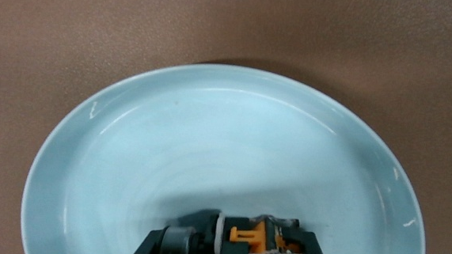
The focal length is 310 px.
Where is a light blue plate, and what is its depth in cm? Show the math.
Position in the image: (170, 143)
Edge pixels: (29, 174), (406, 177)
Span in pixels = sqrt((406 - 29)^2 + (177 - 174)^2) = 377 px
Physical span ≈ 16.3 cm
Depth = focal length * physical span / span in pixels = 310 * 16.3 / 377 = 13.4 cm
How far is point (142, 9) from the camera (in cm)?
12.8
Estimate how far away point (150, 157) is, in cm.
14.3
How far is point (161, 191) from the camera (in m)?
0.148
